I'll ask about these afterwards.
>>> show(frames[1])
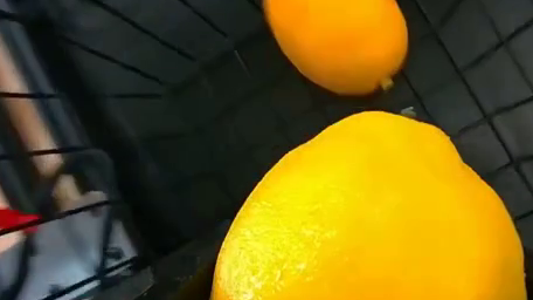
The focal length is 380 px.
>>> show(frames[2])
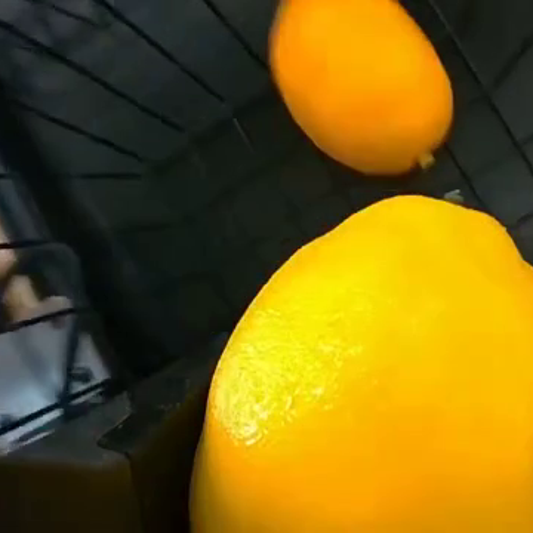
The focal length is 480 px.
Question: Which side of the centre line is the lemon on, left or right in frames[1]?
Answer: right

